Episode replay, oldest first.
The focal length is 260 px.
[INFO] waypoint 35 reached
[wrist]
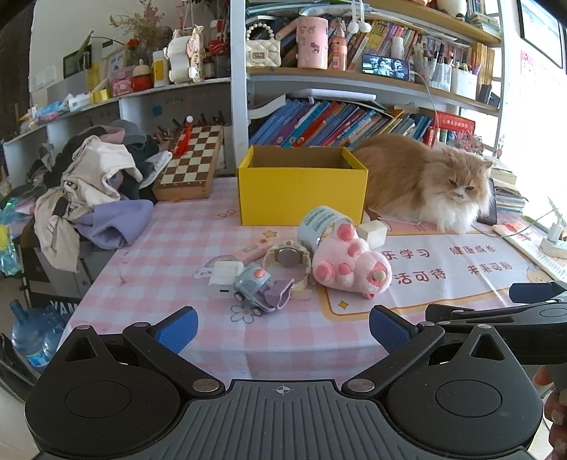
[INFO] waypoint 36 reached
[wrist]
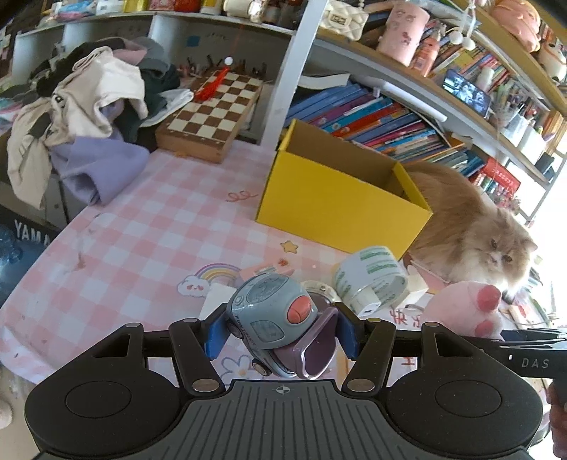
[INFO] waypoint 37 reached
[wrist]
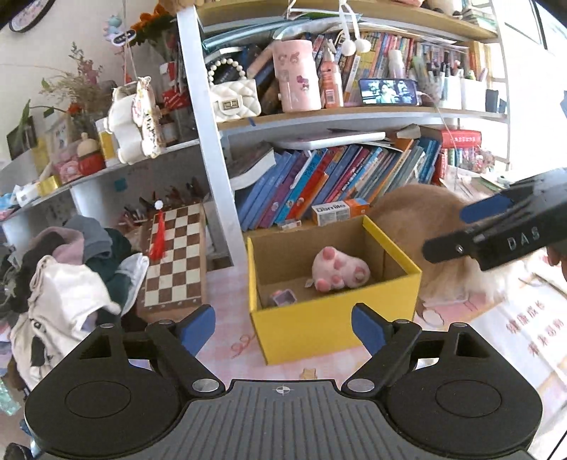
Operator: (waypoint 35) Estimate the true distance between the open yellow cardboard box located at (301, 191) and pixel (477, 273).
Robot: 365 millimetres
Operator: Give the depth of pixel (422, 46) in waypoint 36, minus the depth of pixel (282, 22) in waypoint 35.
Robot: -127 millimetres
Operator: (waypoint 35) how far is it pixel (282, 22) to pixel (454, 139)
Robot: 737 millimetres
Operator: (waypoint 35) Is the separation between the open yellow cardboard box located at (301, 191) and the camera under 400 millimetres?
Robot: no
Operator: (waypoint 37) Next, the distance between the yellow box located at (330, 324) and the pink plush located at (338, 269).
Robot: 144 millimetres
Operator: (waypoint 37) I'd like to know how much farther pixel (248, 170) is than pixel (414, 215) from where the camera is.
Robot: 131 millimetres
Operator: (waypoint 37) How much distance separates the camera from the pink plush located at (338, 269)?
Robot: 468 millimetres
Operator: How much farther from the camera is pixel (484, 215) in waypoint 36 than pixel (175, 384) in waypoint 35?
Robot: 357 millimetres
